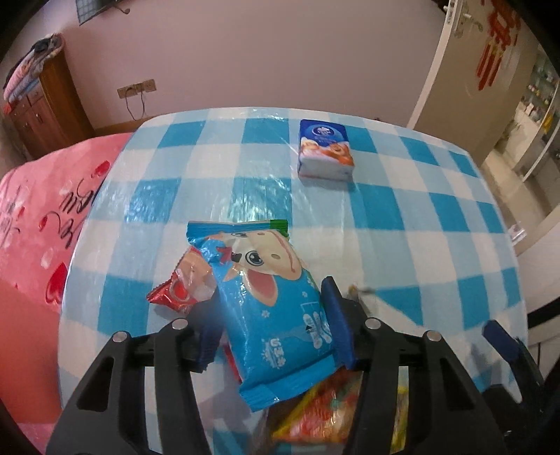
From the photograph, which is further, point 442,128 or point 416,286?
point 442,128

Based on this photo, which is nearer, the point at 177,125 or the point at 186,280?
the point at 186,280

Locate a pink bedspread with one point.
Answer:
(42, 210)

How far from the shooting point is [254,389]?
68mm

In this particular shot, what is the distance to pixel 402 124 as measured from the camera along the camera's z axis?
1.140 meters

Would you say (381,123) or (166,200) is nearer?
(166,200)

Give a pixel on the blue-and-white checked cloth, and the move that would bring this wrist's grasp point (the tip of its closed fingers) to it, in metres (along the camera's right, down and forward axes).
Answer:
[403,210], offset (0.131, -0.053, 0.064)

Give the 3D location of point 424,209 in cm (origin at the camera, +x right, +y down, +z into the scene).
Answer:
(16.4, -2.2, 19.7)

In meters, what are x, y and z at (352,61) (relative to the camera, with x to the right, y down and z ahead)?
(0.412, -0.904, 0.847)

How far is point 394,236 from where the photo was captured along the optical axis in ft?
0.586

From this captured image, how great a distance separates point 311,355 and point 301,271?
0.136 feet

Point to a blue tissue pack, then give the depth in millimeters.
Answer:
(324, 151), 192 millimeters

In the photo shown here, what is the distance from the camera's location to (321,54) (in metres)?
0.842

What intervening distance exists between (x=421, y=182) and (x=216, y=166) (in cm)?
24.3

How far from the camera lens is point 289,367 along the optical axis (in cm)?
7.5

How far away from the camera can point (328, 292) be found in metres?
0.096

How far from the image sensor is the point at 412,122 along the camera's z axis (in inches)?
30.11

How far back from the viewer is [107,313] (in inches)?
5.15

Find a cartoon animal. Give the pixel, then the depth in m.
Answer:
(266, 273), 0.097 m

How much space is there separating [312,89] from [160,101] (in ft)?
3.281

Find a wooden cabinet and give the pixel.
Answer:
(42, 105)

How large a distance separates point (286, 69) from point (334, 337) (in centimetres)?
126.8

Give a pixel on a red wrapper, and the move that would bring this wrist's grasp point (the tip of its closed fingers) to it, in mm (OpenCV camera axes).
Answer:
[175, 294], offset (-67, 9, -3)
